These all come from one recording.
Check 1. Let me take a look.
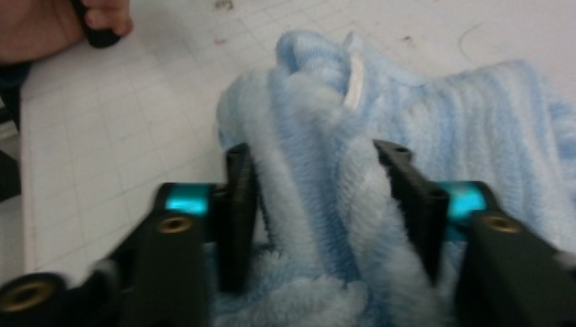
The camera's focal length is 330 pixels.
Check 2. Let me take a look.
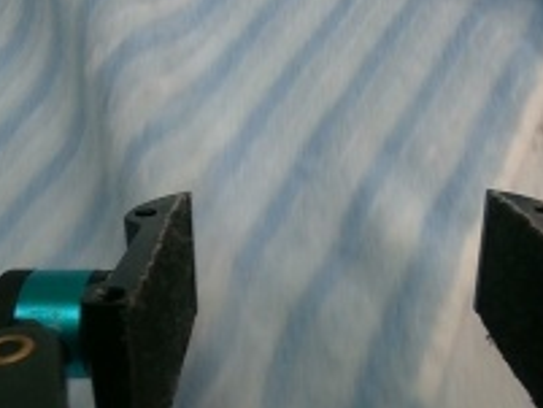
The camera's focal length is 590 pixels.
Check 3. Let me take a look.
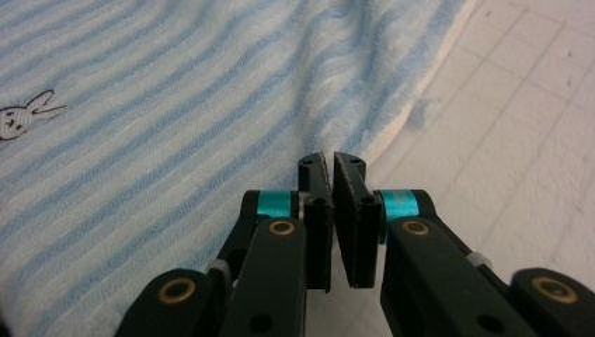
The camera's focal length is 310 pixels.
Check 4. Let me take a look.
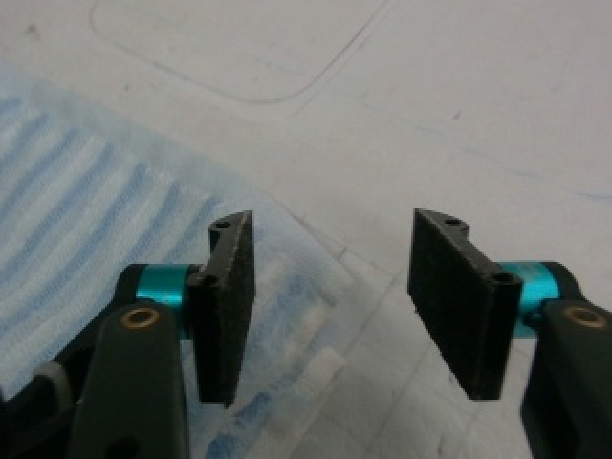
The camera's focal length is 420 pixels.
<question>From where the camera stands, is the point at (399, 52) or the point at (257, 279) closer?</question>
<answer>The point at (257, 279) is closest.</answer>
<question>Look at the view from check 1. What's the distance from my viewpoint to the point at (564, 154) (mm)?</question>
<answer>Approximately 147 mm.</answer>
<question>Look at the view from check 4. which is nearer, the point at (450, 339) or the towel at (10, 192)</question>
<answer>The point at (450, 339) is nearer the lens.</answer>
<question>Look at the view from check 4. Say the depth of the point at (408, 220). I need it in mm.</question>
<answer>Looks like 148 mm.</answer>
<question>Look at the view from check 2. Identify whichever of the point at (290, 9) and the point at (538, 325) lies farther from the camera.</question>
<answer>That would be the point at (290, 9).</answer>
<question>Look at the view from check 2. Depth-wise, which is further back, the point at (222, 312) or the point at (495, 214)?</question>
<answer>The point at (222, 312), I'd say.</answer>
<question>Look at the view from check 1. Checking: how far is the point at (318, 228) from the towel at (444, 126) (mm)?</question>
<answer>About 73 mm.</answer>
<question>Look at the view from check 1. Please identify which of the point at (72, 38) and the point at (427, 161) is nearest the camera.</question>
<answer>The point at (427, 161) is closest.</answer>
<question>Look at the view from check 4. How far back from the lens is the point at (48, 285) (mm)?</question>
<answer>The camera is 139 mm from the point at (48, 285).</answer>
